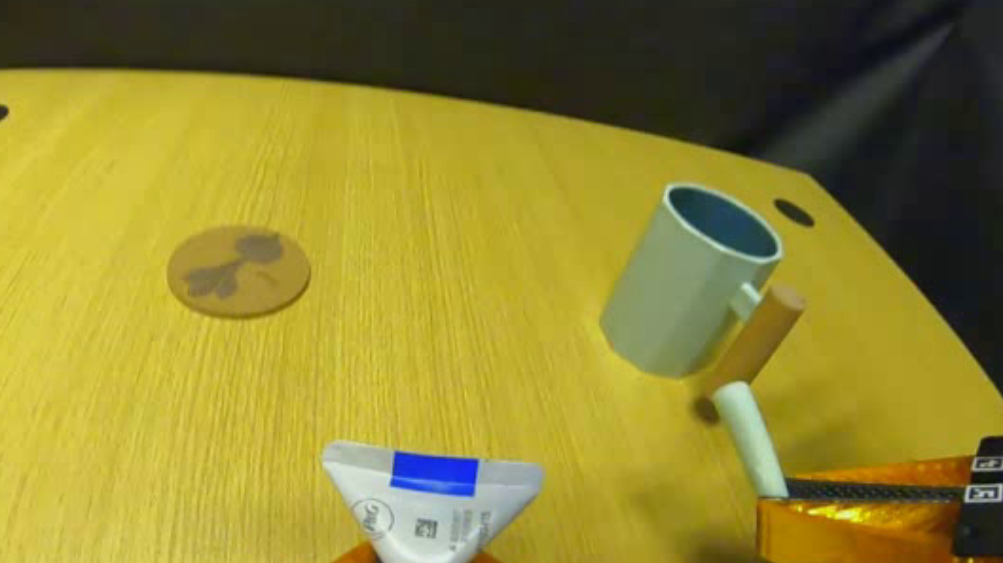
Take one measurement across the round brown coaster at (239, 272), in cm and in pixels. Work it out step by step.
Actual size ≈ 8.5 cm
Edge pixels: (167, 272), (310, 272)
Apparent size = 310 − 167 = 143 px
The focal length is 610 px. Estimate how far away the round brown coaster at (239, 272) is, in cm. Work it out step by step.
Depth = focal length × actual size ÷ apparent size = 610 × 8.5 ÷ 143 = 36.3 cm
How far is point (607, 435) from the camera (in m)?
0.30
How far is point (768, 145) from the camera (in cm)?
66.1
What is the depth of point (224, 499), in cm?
23.1
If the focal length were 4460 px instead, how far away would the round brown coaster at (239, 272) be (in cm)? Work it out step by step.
Depth = focal length × actual size ÷ apparent size = 4460 × 8.5 ÷ 143 = 265.1 cm
